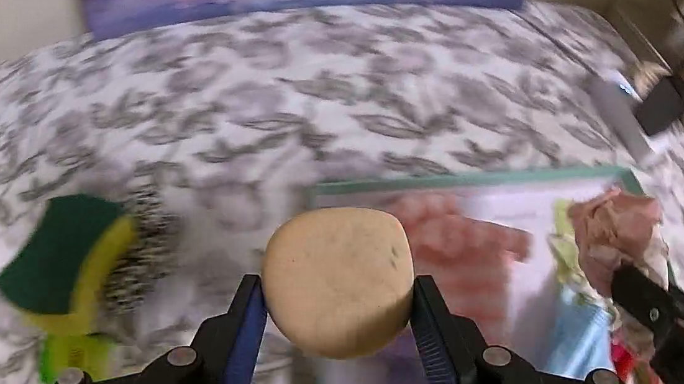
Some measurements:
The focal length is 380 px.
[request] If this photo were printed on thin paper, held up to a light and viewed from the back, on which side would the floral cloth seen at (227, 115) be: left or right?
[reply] Right
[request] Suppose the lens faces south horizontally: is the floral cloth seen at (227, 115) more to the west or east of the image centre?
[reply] East
